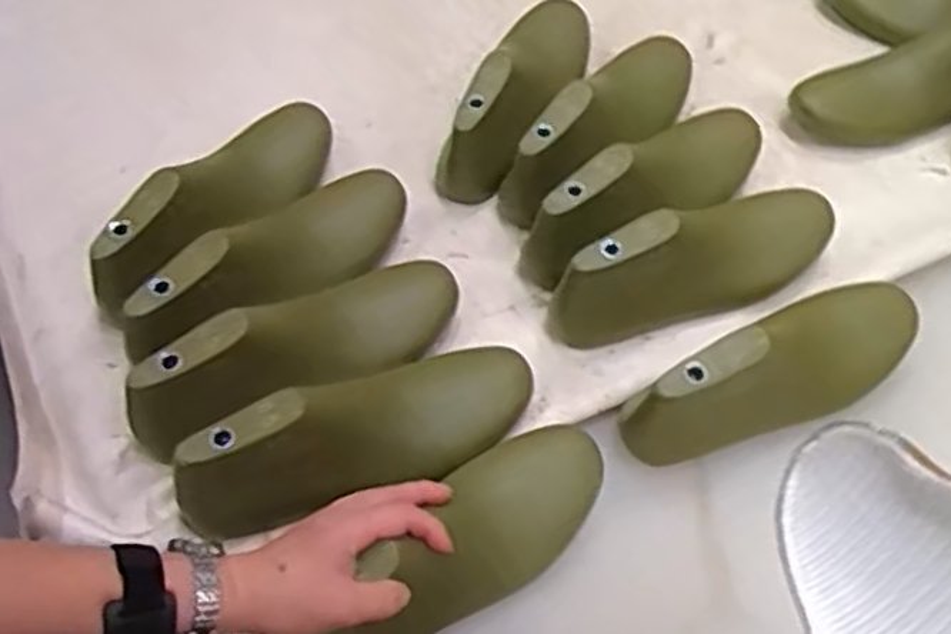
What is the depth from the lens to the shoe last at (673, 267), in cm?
72.4
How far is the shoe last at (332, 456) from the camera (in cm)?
62.6
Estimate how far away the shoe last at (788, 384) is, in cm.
67.1
